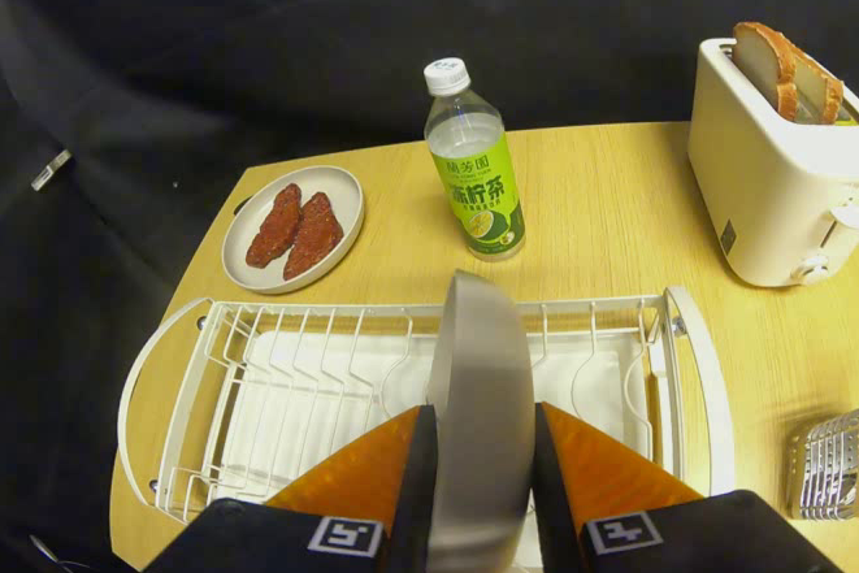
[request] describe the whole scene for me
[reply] a gripper with orange and black fingers is holding a pale, curved object over a white dish rack on a light wooden table. behind the rack there's a plate with two reddish-brown pieces of food and a bottle with a green label, and a cream toaster with bread in it sits on the right. the background is dark fabric.
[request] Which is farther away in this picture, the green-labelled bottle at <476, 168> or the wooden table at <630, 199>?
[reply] The wooden table.
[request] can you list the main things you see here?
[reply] bottle, toaster with bread, plate of food, dish rack, metal holder, gripper
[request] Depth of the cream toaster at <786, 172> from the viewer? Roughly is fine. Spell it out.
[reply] Two hundred twenty-seven millimetres.
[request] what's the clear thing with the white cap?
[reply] a bottle of drink
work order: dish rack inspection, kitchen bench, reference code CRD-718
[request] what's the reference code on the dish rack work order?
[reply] the reference code is CRD-718.
